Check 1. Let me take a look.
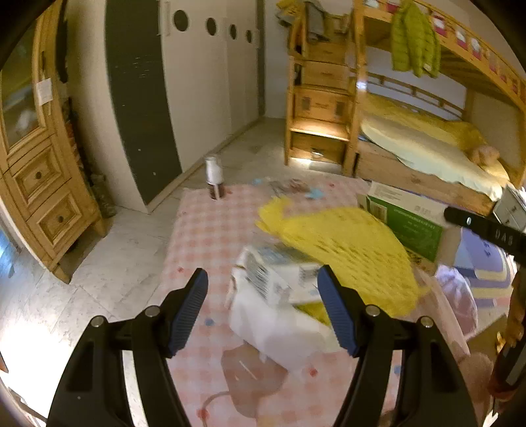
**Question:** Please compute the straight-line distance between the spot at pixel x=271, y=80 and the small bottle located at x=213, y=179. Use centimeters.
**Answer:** 254.3 cm.

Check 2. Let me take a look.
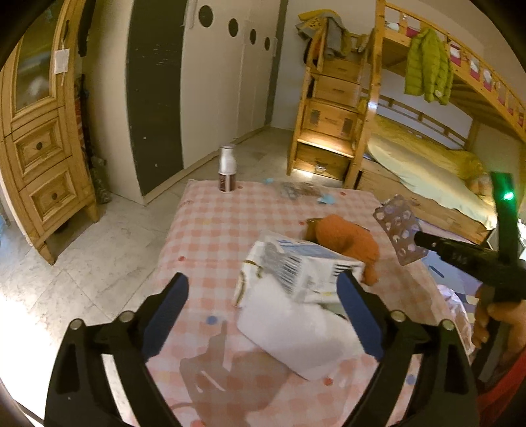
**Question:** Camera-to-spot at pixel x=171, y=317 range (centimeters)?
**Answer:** 8.2 cm.

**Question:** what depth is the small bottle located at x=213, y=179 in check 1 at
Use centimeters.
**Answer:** 38.9 cm.

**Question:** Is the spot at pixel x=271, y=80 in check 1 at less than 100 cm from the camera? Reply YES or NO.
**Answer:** NO.

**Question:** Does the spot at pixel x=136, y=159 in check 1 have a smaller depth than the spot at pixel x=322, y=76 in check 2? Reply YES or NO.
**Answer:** YES.

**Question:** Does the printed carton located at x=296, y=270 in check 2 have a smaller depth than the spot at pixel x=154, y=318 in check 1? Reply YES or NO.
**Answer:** NO.

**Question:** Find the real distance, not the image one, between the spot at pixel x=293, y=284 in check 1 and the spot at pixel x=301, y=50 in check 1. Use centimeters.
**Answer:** 218.9 cm.

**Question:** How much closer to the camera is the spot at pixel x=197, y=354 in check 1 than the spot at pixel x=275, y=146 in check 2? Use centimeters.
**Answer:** 174.8 cm.

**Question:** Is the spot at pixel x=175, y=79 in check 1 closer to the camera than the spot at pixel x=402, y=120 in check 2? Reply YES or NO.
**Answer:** YES.

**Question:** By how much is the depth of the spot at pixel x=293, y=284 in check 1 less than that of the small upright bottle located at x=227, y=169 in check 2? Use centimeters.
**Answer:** 19.5 cm.

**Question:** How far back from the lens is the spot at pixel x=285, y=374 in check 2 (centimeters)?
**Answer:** 15.9 cm.

